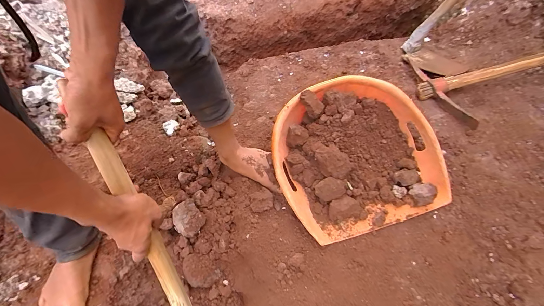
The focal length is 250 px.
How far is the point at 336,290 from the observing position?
55.0cm

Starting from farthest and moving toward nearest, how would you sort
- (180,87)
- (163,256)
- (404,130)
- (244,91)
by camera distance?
1. (244,91)
2. (404,130)
3. (180,87)
4. (163,256)

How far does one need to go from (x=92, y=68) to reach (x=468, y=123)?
1002 millimetres

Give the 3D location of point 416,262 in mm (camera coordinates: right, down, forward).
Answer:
(339, 256, 595)

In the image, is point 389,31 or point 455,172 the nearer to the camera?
point 455,172

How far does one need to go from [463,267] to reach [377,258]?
0.20 metres

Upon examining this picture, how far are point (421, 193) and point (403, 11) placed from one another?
1.28m

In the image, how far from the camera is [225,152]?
719 millimetres

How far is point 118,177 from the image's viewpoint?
38.7 centimetres

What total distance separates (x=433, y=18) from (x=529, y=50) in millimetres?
421

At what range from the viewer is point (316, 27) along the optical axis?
1.37m

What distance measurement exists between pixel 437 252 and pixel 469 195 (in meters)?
0.21

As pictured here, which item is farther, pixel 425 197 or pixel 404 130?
pixel 404 130

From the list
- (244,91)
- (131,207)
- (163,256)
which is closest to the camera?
(131,207)

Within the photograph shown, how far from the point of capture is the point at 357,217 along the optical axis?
2.099ft

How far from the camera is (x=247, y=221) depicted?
0.67 metres

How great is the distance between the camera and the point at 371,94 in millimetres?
740

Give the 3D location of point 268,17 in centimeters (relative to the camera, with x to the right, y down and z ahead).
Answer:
(-1.7, -68.4, 127.9)

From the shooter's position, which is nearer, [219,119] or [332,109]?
[219,119]

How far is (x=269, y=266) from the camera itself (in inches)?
23.37

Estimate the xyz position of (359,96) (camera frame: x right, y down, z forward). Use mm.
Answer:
(262, -171, 765)

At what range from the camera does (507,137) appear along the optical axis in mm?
802

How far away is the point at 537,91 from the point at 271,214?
1.07 m
